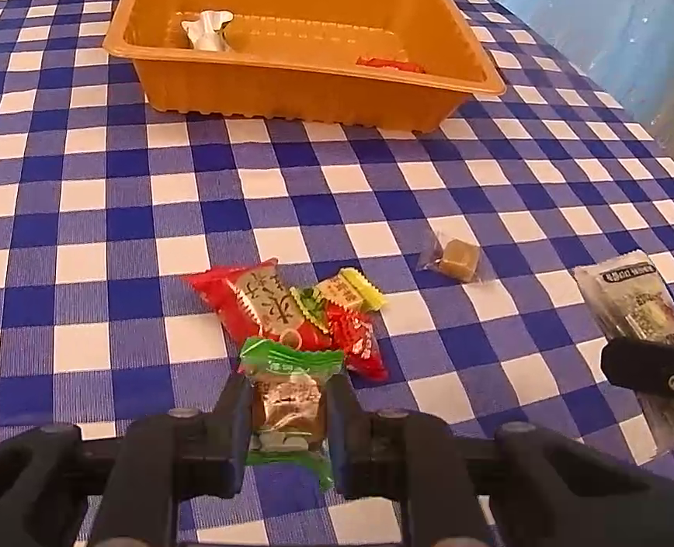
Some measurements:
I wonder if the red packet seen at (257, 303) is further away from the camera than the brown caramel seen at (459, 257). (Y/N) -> N
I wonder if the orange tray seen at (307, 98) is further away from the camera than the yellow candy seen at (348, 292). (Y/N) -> Y
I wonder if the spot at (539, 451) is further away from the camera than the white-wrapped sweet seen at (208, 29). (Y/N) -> N
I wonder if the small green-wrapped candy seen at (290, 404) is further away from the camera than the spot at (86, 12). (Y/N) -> N
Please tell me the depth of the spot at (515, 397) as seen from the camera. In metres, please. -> About 0.291 metres
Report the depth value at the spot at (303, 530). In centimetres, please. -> About 22.6 centimetres
